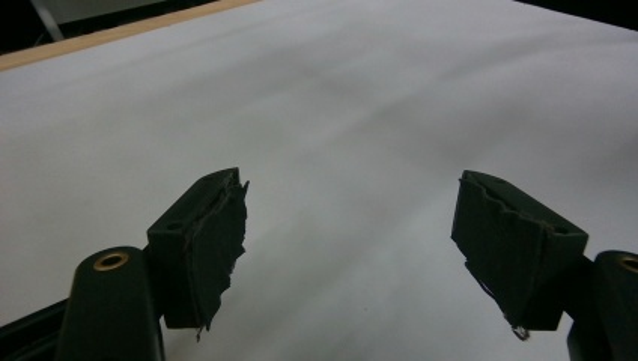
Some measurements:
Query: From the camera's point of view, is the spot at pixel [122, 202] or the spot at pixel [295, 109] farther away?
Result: the spot at pixel [295, 109]
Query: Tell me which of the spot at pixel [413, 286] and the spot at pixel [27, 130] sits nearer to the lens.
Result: the spot at pixel [413, 286]
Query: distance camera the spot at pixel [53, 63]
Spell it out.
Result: three hundred twenty-two millimetres
